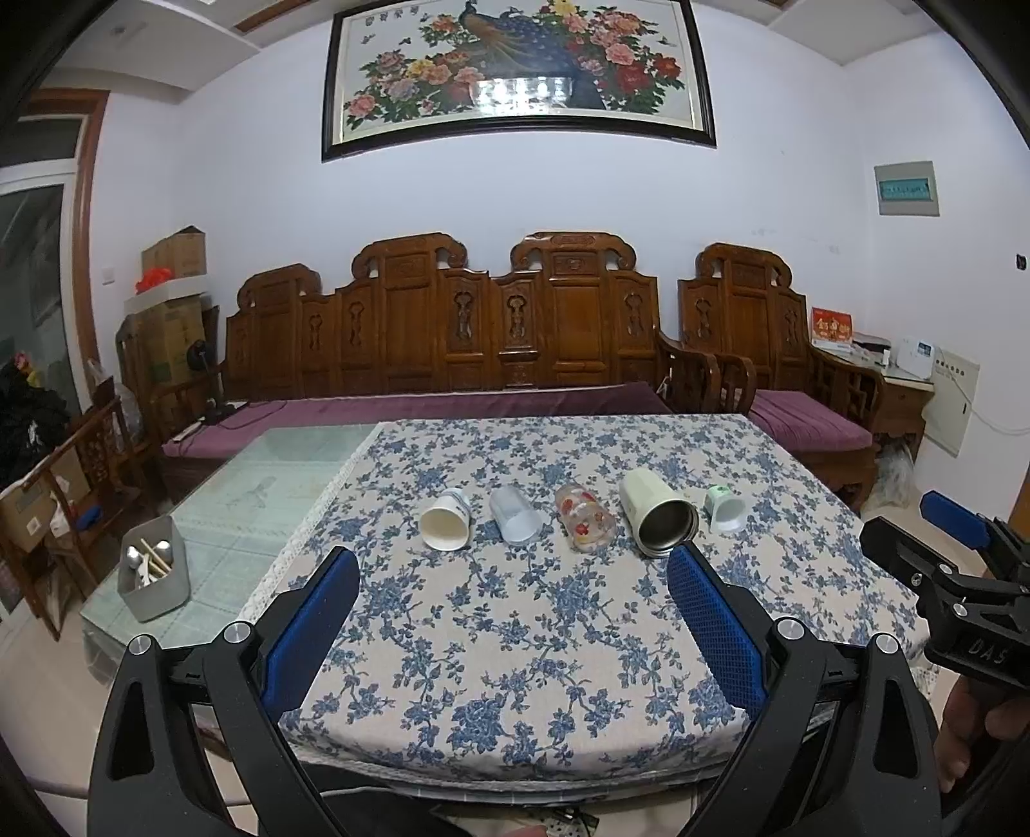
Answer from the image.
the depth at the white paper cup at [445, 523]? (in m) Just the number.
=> 0.532
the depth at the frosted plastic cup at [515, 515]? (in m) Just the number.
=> 0.555
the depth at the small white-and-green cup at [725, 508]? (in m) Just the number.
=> 0.528
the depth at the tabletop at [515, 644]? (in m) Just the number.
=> 0.390
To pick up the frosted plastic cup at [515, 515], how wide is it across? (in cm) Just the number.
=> 5.8
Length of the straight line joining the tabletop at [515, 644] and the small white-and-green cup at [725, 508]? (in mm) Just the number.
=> 365
